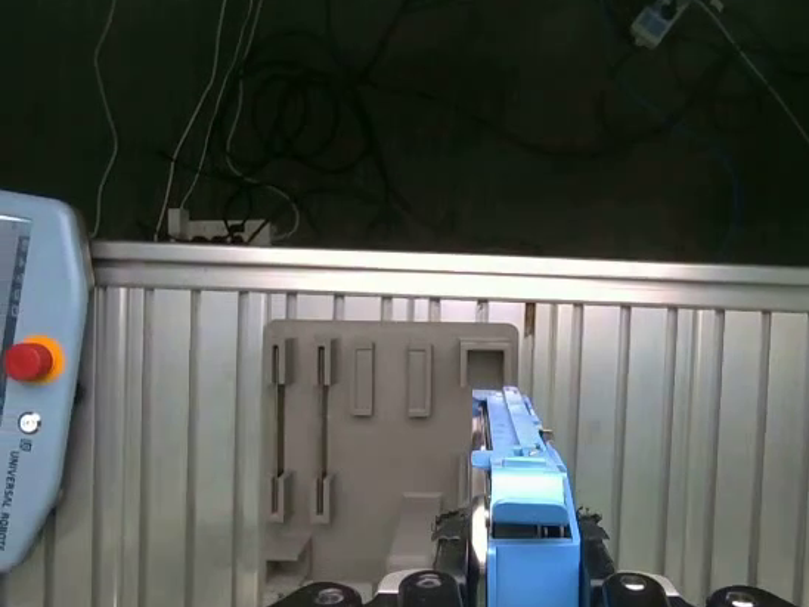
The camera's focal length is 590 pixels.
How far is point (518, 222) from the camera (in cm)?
132.5
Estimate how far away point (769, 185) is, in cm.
132.2
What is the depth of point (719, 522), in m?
0.49
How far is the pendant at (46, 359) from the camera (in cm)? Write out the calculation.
Physical span ≈ 24.9 cm
Opposite edges: (46, 198), (46, 516)
Span in the image = 516 - 198 = 318 px
Depth = focal length × physical span / span in the image = 590 × 24.9 / 318 = 46.2 cm
